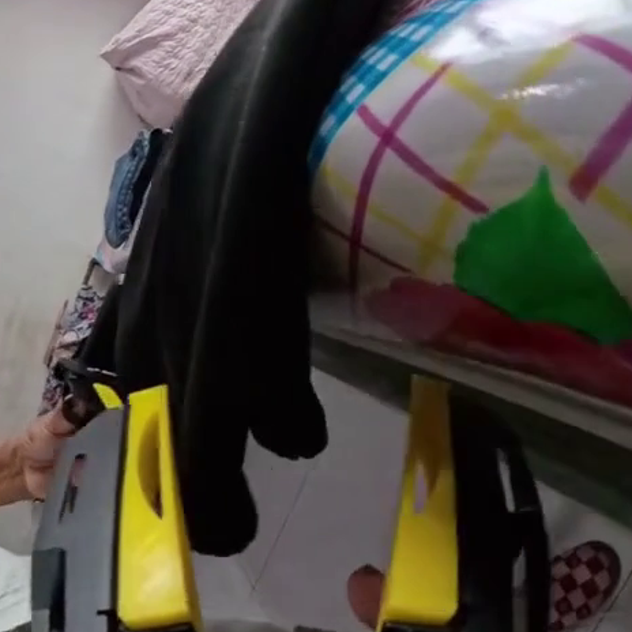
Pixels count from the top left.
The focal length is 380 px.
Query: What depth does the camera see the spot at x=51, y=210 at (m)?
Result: 1.864 meters
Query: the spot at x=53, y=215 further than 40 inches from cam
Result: Yes
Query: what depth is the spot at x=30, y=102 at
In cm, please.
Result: 167.4 centimeters
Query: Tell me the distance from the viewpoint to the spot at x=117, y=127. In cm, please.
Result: 194.6 centimeters
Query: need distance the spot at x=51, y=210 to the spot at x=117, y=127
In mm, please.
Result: 601 millimeters
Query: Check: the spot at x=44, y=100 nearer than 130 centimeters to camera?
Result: No
